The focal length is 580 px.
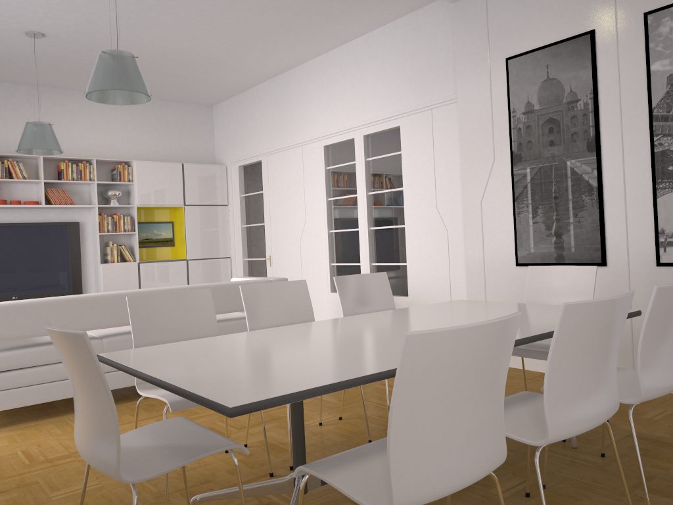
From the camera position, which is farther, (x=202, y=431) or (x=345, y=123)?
(x=345, y=123)

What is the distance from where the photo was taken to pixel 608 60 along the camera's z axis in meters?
4.30

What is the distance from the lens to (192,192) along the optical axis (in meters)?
8.93

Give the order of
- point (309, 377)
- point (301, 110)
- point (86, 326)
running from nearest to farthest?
point (309, 377)
point (86, 326)
point (301, 110)

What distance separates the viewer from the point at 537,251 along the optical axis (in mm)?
4796

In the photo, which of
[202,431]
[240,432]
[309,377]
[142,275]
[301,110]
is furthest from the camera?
[142,275]

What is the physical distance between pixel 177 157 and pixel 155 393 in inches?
272

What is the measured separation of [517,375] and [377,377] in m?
3.24

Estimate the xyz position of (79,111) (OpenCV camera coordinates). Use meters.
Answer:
(-3.67, -1.84, 8.31)

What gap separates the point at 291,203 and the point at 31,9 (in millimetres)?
3704

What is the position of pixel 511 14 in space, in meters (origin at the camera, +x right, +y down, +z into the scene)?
(1.48, -1.91, 4.93)

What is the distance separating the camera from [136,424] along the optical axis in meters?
2.91

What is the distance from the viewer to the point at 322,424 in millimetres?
3713

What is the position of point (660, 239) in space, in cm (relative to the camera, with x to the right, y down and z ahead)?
(225, 0, 404)

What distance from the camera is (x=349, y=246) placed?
23.1ft

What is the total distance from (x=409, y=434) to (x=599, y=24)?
3.96 m

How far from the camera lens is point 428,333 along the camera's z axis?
1421 mm

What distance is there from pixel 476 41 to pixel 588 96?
1246 mm

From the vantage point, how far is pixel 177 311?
125 inches

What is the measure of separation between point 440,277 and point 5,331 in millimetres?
3816

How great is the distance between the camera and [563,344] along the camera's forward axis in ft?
6.19

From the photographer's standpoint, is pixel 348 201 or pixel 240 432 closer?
pixel 240 432

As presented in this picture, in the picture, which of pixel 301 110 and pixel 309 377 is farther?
pixel 301 110
